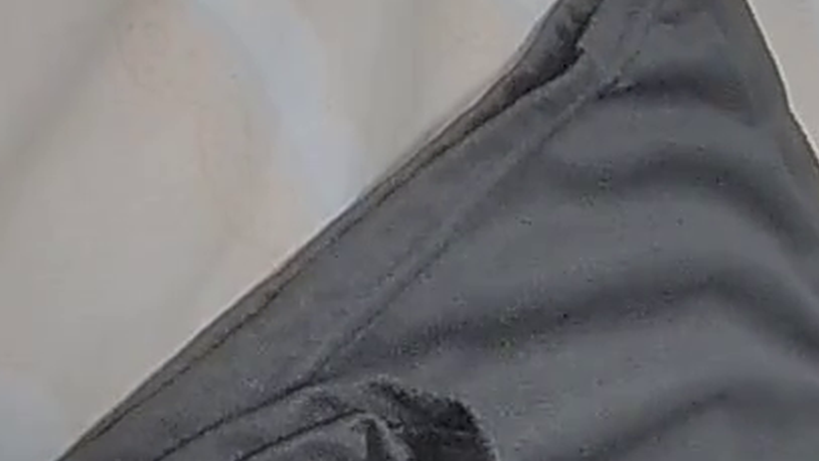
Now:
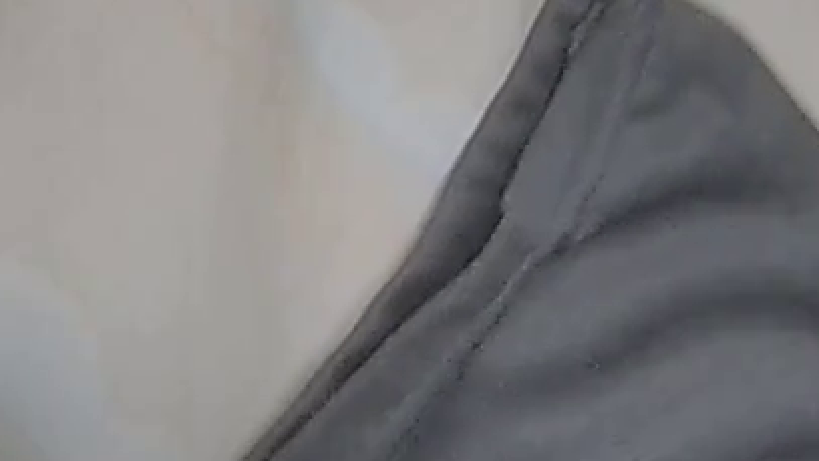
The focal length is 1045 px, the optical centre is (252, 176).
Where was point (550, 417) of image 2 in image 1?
[584, 202]
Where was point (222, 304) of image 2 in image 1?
[395, 61]
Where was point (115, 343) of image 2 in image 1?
[330, 65]
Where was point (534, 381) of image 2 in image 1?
[577, 174]
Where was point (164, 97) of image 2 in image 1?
out of view
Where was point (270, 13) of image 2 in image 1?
out of view
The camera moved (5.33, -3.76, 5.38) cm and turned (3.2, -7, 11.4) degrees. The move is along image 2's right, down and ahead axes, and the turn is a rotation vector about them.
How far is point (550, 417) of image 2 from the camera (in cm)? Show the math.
Same point in image 1: (584, 202)
Lens distortion: too large to triangulate
Estimated depth ≈ 16.0 cm
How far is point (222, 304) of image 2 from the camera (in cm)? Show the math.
Same point in image 1: (395, 61)
Lens distortion: small
With the camera's turn undone = (395, 61) rotated by (-3.2, 7, -11.4) degrees = (505, 78)
Shift in x = 505 - 222 = 283 px
Pixels from centre = 505 - 252 = 253 px
Depth = (focal length * move right - pixels from centre * move ahead) / shift = (1045 * 5.33 - 253 * 5.38) / 283 = (5569.85 - 1361.14) / 283 = 4208.71 / 283 = 14.9 cm
